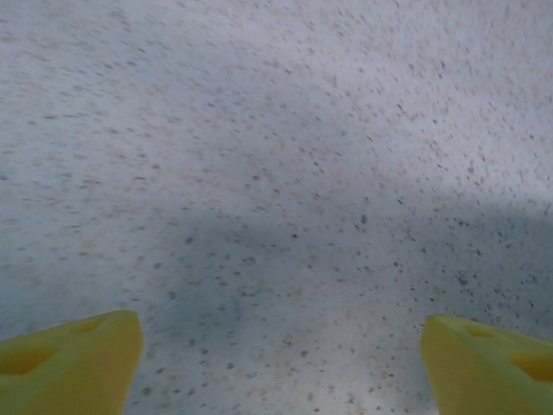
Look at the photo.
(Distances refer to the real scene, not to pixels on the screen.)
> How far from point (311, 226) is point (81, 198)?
11.7cm
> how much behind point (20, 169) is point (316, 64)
5.6cm
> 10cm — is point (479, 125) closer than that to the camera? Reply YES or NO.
NO
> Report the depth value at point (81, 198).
16.5cm
